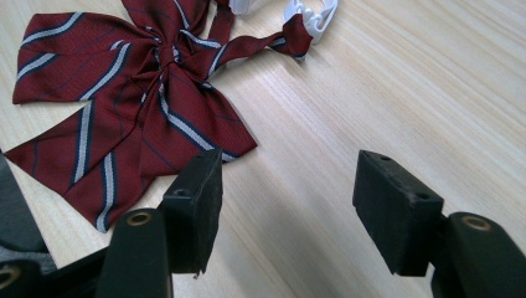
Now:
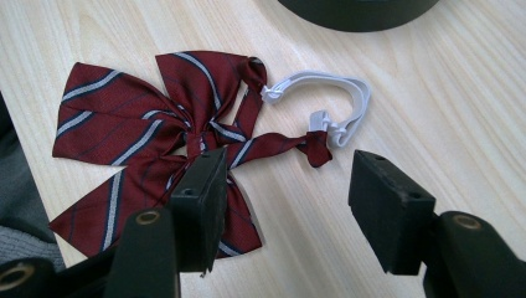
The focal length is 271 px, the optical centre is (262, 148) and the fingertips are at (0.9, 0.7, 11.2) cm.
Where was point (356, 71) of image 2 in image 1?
out of view
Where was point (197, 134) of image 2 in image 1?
[169, 44]
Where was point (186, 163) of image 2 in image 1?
[159, 73]
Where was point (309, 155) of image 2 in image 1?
[289, 49]
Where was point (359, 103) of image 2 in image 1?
out of view
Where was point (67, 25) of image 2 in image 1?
out of view
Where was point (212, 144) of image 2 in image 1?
[186, 52]
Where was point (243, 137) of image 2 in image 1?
[218, 43]
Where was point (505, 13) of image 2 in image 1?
out of view
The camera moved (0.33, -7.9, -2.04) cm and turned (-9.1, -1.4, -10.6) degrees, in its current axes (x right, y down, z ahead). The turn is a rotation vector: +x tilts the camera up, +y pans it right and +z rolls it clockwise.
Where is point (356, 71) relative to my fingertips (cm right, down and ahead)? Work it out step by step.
In image 1: out of view, so can't triangulate
Depth by eye ≈ 18.0 cm
Right of the camera = (x - centre x) × depth / focal length = (356 - 262) × 18.0 / 271 = 6.2 cm
Down from the camera = (y - centre y) × depth / focal length = (71 - 148) × 18.0 / 271 = -5.1 cm
Offset = (right, down, depth) - fingertips = (6.2, -5.1, 18.0) - (0.9, 0.7, 11.2) = (5.3, -5.8, 6.8) cm
Is that point where the fingertips would close? no
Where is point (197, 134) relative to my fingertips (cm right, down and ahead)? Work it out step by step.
In image 1: (169, 44)
Lens distortion: small
Corrected for the turn = (169, 44) rotated by (9.1, 1.4, 10.6) degrees = (195, -24)
Disparity in y = -24 - 134 = -158 px
Pixels from centre = -24 - 148 = -172 px
Depth = (focal length × move down - pixels from centre × move ahead) / disparity = (271 × (-7.9) - (-172) × (-2.04)) / (-158) = (-2140.9 - 350.88) / (-158) = -2491.78 / (-158) = 15.8 cm
Right of the camera = (x - centre x) × depth / focal length = (197 - 262) × 15.8 / 271 = -3.8 cm
Down from the camera = (y - centre y) × depth / focal length = (134 - 148) × 15.8 / 271 = -0.8 cm
Offset = (right, down, depth) - fingertips = (-3.8, -0.8, 15.8) - (0.9, 0.7, 11.2) = (-4.7, -1.5, 4.6) cm
Is that point where the fingertips would close? no
